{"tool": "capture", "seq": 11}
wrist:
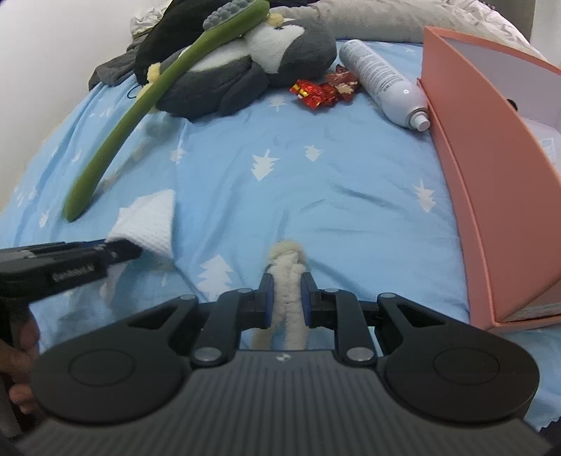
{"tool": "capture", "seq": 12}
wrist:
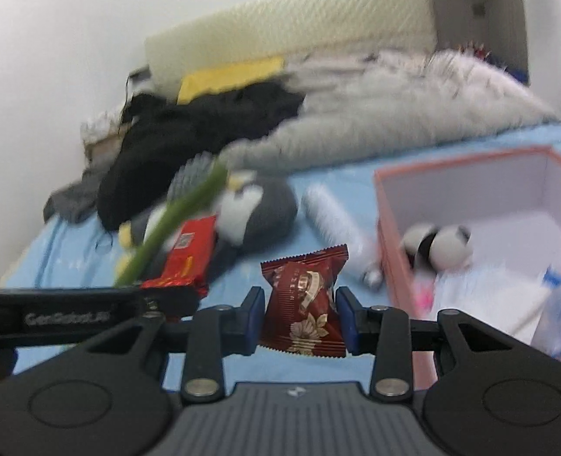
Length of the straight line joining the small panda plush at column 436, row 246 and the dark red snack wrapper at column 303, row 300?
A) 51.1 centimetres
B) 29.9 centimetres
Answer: B)
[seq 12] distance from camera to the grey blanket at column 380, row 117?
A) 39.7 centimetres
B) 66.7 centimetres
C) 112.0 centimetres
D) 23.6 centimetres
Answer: B)
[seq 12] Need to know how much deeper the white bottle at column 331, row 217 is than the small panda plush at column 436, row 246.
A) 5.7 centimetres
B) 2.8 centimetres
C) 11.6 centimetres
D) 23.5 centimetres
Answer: C)
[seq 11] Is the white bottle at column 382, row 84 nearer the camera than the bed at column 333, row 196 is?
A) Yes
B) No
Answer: B)
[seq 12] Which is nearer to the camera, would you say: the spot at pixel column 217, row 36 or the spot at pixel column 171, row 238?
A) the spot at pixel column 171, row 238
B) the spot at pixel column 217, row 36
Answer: A)
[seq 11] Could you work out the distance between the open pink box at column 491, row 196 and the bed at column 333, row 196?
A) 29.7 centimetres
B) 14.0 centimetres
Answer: B)
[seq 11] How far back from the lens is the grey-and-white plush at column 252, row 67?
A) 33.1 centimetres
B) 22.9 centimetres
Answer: A)
